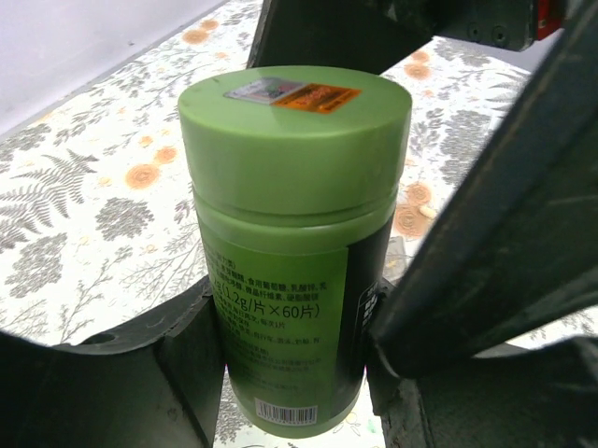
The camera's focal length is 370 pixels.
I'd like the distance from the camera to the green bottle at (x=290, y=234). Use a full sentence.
In camera coordinates, the green bottle at (x=290, y=234) has a depth of 7.1 cm.
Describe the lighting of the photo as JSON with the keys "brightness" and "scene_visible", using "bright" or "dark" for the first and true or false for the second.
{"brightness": "bright", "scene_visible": true}
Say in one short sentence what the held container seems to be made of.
It seems to be made of plastic.
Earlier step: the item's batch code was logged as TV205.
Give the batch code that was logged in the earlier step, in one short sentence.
The logged batch code was TV205.
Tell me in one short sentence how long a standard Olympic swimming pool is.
A standard Olympic swimming pool is 50 metres long.
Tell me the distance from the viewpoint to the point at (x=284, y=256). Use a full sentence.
The depth of the point at (x=284, y=256) is 7.4 cm.
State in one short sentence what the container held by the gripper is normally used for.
It is normally used for storing tablets, such as supplements.
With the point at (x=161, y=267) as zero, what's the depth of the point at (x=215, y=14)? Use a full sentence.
Seen from the camera, the point at (x=215, y=14) lies further off than the point at (x=161, y=267) by about 25.4 cm.
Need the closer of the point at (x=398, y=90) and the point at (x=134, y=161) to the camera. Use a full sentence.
Comparing the point at (x=398, y=90) and the point at (x=134, y=161), the smaller distance from the camera belongs to the point at (x=398, y=90).
